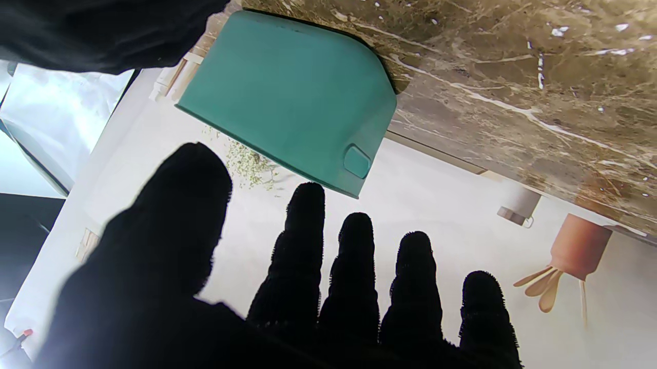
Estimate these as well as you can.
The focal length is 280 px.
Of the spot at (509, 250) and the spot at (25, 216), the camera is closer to the spot at (509, 250).
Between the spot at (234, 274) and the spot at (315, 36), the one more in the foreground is the spot at (315, 36).
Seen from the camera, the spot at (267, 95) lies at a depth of 29 cm.
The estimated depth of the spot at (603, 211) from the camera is 41 cm.
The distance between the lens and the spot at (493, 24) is 18 cm.
